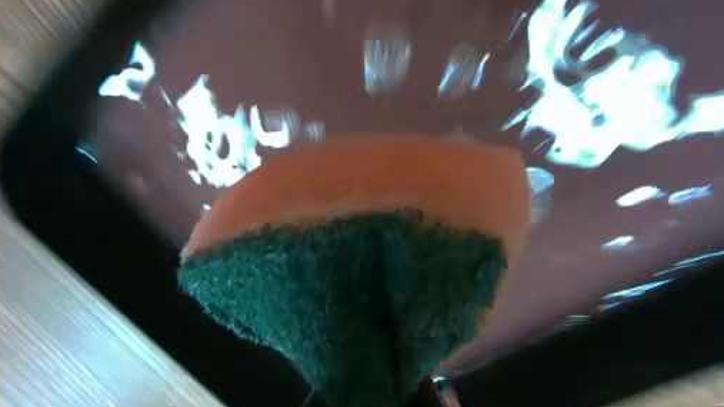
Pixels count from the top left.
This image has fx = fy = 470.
Give me the range from the camera to the maroon tray at pixel <386, 34>. Give it in centimetres.
14.5 cm
When you look at this photo, can you tell me which of the two, point <140, 273> or point <409, 133>, is positioned farther away from the camera that took it?
Point <140, 273>
More than 9 cm between the camera and point <357, 39>?
Yep
From the camera, how far is point <676, 313> in centimetres?
15.3 cm
Which object lies further away from the lens, point <509, 403> or point <703, 183>?
Point <509, 403>
Looking at this photo, what's the depth of point <669, 319> in centimetres?
15.4 cm
